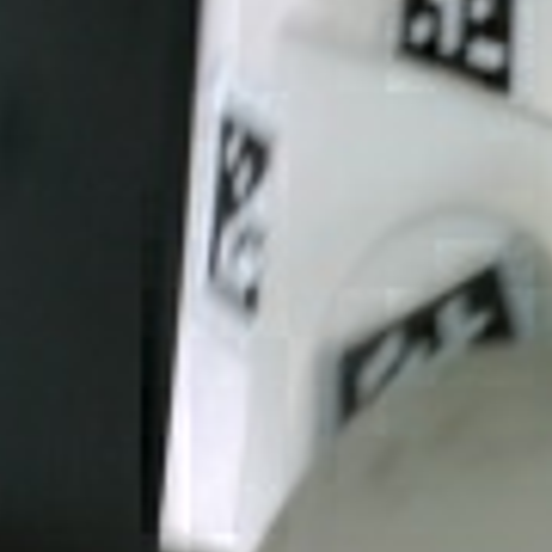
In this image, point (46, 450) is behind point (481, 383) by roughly 131 mm.
